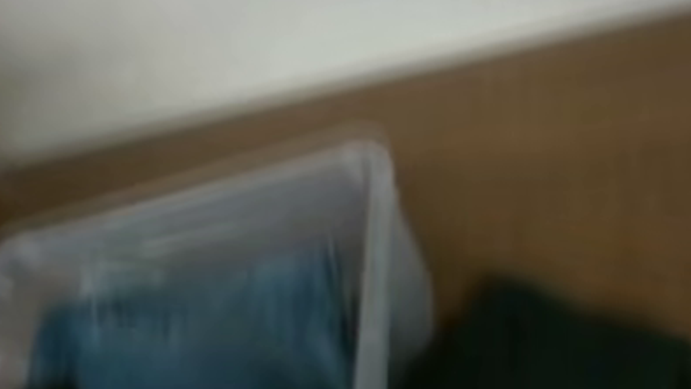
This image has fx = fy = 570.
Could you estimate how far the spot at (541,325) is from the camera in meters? 0.353 metres or so.
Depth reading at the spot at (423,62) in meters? Estimated at 0.630 metres.
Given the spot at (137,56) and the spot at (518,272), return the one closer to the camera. The spot at (518,272) is closer to the camera.
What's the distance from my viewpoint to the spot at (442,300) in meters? Roughly 0.432 metres from the viewpoint.
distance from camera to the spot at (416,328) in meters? Somewhere near 0.410 metres.
